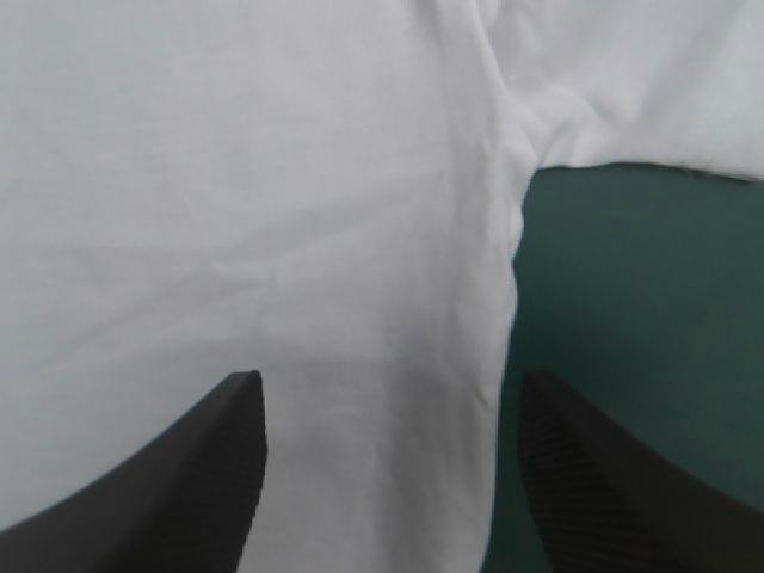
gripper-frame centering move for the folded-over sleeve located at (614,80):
right by 5.9 cm; up by 6.2 cm
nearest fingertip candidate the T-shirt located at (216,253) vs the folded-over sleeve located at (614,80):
the T-shirt
